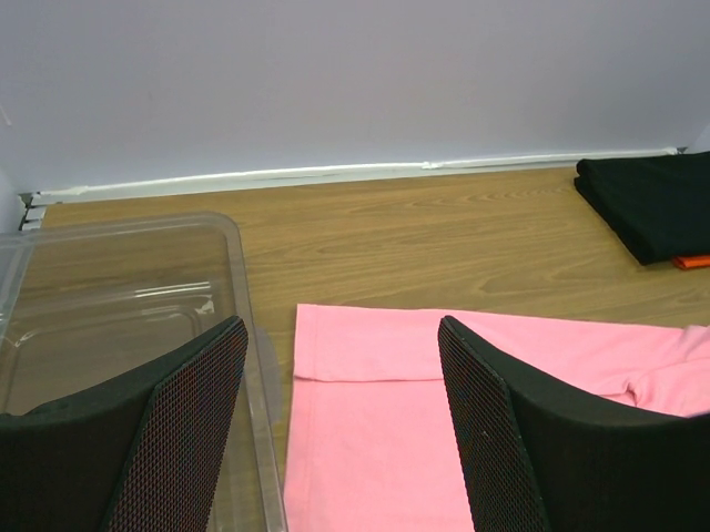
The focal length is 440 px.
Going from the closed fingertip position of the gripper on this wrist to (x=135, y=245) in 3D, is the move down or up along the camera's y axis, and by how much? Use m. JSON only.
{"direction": "up", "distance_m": 0.046}

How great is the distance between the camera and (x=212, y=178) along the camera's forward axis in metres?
0.662

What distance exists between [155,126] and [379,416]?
0.484 meters

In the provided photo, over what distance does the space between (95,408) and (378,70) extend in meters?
0.624

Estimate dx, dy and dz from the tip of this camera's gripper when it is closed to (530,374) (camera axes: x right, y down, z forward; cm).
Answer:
(4.3, 0.6, -5.7)

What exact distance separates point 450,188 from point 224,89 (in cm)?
36.7

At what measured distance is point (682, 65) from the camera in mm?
729

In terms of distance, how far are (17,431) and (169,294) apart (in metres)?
0.498

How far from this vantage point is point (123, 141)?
0.596 metres

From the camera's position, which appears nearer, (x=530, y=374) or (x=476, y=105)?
(x=530, y=374)

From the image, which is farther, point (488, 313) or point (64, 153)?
point (64, 153)

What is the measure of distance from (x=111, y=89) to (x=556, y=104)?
674 millimetres

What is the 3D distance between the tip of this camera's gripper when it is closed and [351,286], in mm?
398

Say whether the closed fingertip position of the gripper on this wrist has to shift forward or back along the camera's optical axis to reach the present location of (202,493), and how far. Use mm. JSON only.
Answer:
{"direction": "back", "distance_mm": 43}

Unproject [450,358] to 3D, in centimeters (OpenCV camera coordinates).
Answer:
(2.7, 2.6, 12.8)

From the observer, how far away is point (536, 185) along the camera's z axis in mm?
727

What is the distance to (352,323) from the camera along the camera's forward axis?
1.678 ft

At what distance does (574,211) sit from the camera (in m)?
0.692

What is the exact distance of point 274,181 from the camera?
67.9 centimetres

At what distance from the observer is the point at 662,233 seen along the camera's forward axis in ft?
2.037

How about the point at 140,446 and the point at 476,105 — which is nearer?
the point at 140,446

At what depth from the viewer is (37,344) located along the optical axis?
1.498 ft

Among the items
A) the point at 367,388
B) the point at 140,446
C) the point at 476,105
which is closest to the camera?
the point at 140,446

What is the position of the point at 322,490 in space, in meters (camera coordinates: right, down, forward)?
(-0.033, 0.199, 0.394)

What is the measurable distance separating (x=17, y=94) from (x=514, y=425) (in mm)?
676

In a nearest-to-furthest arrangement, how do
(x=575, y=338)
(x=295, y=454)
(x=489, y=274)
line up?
(x=295, y=454)
(x=575, y=338)
(x=489, y=274)

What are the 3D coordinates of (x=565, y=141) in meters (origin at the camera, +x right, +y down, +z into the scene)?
(0.380, -0.241, 0.791)
